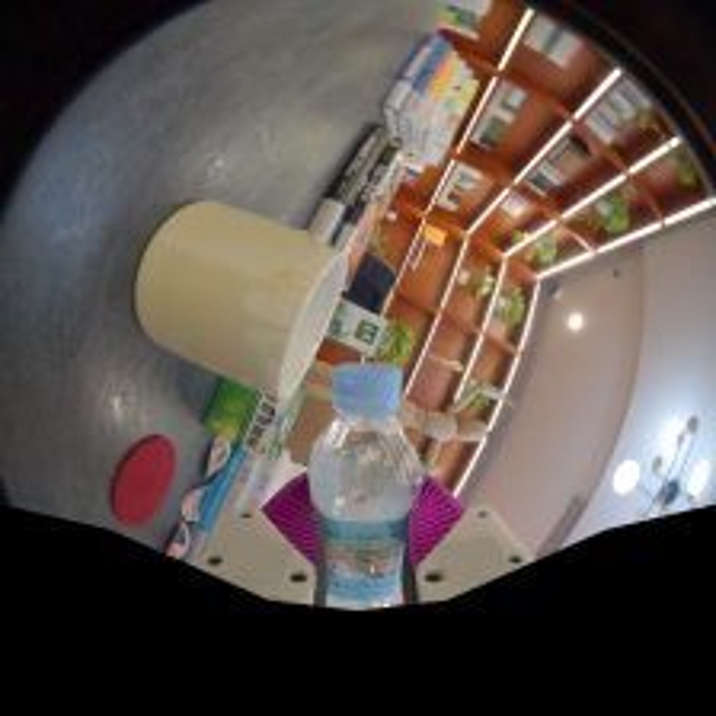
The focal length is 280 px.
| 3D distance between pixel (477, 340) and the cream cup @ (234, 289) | 241.6 cm |
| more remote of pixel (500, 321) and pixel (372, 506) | Pixel (500, 321) |
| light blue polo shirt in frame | 0 |
